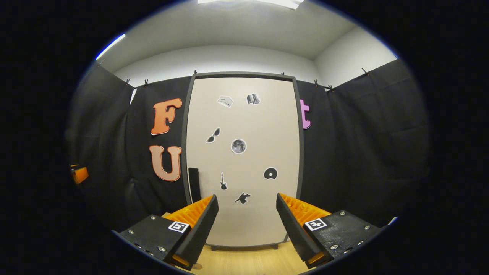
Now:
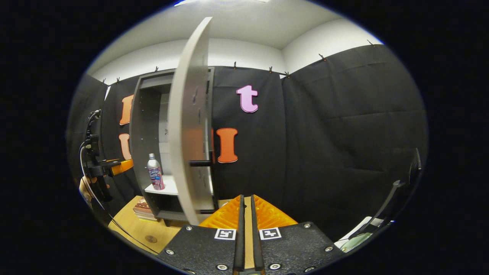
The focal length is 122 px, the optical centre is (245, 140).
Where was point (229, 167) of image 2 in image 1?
hidden
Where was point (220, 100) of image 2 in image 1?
hidden
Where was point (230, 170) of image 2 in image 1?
hidden
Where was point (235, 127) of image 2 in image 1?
hidden
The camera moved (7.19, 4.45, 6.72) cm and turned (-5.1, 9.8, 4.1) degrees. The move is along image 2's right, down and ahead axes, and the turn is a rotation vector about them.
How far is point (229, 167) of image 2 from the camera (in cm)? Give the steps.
In image 1: hidden, so can't triangulate
Estimated depth ≈ 91.5 cm
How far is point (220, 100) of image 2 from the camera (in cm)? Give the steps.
In image 1: hidden, so can't triangulate
Estimated depth ≈ 86.6 cm
